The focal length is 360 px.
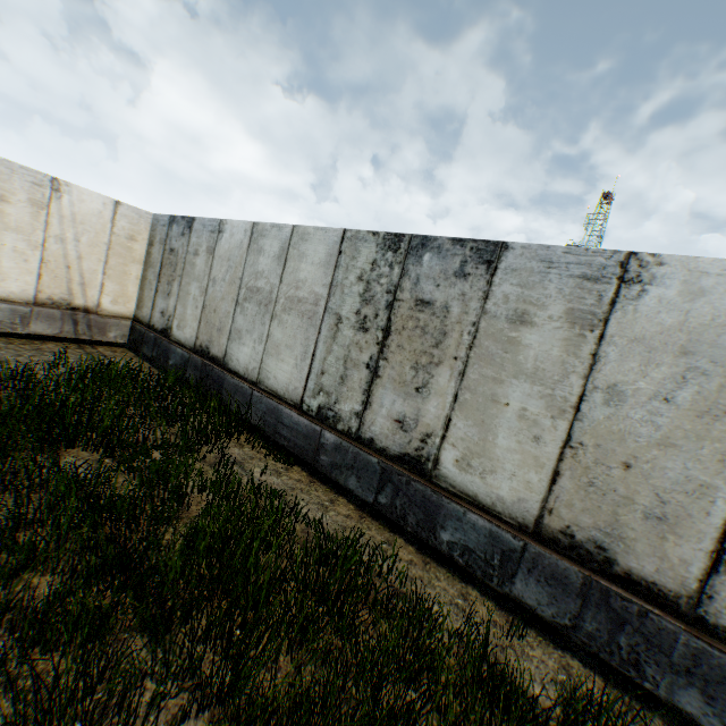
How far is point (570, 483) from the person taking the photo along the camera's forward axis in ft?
11.7

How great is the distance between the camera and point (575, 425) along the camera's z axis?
11.7 ft

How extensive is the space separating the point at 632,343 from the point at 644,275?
63cm

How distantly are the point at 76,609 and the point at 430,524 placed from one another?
337cm

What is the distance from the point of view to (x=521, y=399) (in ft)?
12.7

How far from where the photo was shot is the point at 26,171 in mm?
7809

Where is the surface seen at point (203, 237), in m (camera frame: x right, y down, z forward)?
(-3.57, -2.81, 8.13)

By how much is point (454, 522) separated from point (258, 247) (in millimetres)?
5718

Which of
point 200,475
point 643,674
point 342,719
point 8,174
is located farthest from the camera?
point 8,174

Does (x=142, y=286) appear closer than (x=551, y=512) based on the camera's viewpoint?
No

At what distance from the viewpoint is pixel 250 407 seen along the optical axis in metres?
6.64

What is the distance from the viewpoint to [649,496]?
10.5 ft

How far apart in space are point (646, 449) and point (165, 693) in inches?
157

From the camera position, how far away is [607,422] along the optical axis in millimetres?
3404

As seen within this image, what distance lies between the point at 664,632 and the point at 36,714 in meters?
4.37

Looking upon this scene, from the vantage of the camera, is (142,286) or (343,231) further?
(142,286)

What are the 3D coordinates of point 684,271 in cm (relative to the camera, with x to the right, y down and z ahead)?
(279, -79, 314)

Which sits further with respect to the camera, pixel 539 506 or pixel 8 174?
pixel 8 174

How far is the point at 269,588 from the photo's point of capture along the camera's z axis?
9.15ft

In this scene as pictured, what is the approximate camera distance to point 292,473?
18.2 feet

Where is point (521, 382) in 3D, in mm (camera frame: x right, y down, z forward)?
(1695, 213, 3889)

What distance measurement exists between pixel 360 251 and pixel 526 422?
10.7 feet

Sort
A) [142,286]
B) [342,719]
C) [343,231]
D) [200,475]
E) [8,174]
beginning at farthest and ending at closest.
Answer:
1. [142,286]
2. [8,174]
3. [343,231]
4. [200,475]
5. [342,719]
